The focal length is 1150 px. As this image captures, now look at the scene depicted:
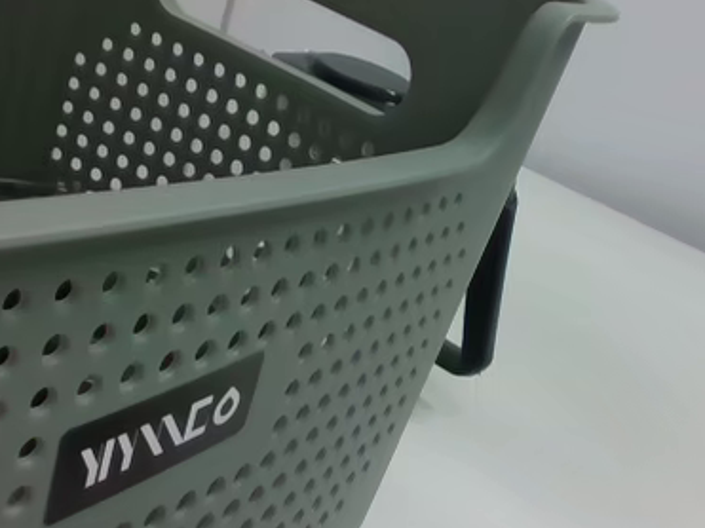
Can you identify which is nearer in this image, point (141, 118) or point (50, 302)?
point (50, 302)

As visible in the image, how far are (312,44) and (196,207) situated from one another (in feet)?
1.78

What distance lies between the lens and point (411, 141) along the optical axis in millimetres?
392

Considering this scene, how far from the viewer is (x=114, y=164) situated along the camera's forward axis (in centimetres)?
45.8

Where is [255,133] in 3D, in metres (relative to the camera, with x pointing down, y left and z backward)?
(-0.048, 0.036, -0.428)

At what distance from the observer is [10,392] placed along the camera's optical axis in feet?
0.61

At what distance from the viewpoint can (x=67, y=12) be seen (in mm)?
449

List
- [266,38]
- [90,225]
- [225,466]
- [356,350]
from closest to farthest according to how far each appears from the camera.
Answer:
[90,225] → [225,466] → [356,350] → [266,38]

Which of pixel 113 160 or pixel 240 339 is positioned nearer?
pixel 240 339

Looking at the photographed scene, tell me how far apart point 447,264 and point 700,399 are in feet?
1.08

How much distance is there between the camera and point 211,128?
0.44 m

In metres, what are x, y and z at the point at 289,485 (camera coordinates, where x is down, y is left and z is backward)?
(0.057, 0.016, -0.297)

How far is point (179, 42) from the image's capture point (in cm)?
43.8

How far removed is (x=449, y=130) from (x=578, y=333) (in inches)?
11.26

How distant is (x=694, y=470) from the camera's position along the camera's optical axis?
1.737 feet

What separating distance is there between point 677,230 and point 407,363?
2.061 feet

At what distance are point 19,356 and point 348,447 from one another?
0.15 metres

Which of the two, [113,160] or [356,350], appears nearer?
[356,350]

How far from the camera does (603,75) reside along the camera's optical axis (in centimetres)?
91.9

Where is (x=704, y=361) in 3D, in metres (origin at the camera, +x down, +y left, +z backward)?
(0.056, -0.200, -0.663)

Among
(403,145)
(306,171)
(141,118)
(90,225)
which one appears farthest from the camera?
(141,118)

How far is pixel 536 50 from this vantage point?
0.941 ft

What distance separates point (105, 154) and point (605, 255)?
0.42 m
